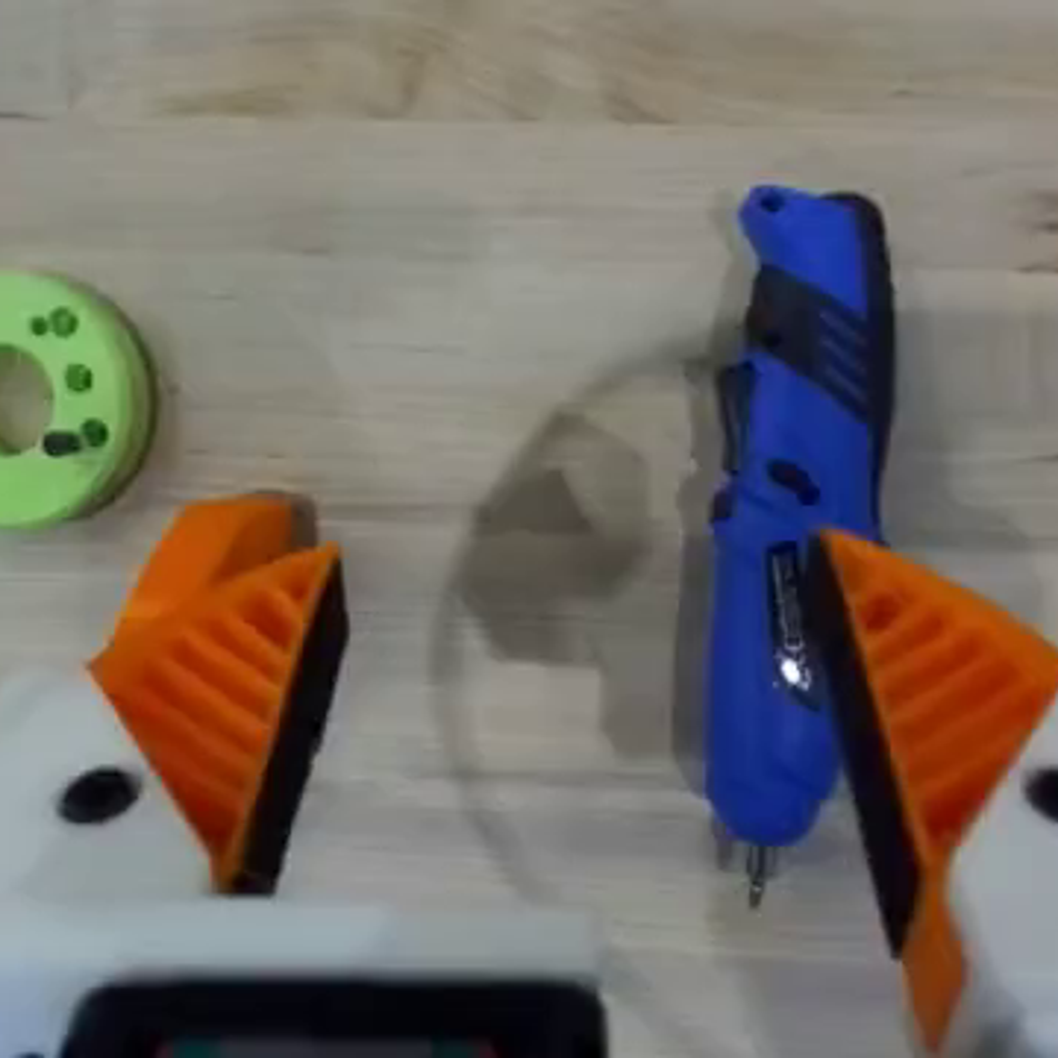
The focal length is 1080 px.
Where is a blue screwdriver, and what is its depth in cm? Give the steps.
Location: (809, 383)
Opposite edges: (776, 849), (817, 195)
Span in the image = sqrt((817 - 776)**2 + (849 - 195)**2) = 655 px
Physical span ~ 20.2 cm
Depth = focal length * physical span / span in the image = 1080 * 20.2 / 655 = 33.3 cm
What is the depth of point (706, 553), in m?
0.369
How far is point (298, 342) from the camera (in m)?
0.375
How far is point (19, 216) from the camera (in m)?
0.380
